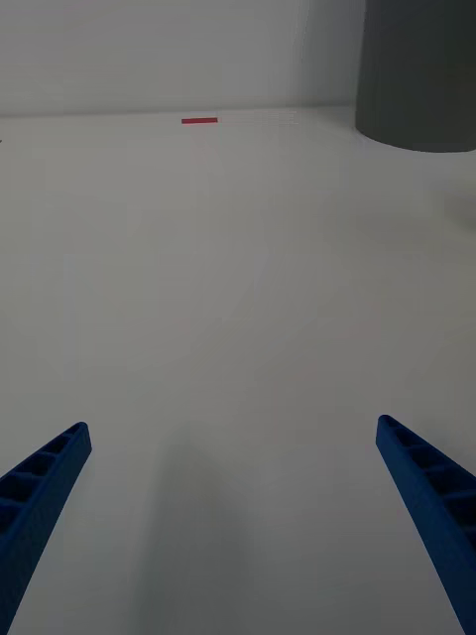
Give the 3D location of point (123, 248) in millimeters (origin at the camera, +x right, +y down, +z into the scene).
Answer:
(-85, -54, 294)

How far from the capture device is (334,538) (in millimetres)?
152

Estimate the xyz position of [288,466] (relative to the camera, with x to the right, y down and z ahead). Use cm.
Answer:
(2.3, 6.5, 17.3)

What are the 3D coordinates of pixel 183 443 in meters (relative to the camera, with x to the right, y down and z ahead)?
(-0.025, 0.058, 0.182)

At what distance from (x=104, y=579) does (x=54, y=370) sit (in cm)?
11.0

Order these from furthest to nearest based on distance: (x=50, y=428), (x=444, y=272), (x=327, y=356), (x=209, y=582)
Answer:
(x=444, y=272) → (x=327, y=356) → (x=50, y=428) → (x=209, y=582)

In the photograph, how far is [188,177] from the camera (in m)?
0.379

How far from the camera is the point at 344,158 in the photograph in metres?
0.406

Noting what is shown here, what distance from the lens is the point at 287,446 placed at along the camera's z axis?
18.0 cm

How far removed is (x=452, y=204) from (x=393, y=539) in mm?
290

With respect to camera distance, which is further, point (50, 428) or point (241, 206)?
point (241, 206)

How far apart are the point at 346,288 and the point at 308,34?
0.387m

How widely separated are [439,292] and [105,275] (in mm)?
226

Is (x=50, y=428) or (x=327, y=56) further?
(x=327, y=56)

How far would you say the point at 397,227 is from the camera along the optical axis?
1.020ft

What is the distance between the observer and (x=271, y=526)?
0.511 feet

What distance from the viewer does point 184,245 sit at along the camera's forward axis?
296mm

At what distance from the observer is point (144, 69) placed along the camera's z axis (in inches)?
18.92

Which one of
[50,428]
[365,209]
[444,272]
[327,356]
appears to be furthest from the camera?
[365,209]

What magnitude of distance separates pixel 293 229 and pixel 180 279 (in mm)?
103

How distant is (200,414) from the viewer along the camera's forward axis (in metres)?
0.192

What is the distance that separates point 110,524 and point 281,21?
0.540 m

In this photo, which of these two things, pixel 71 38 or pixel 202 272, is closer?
pixel 202 272
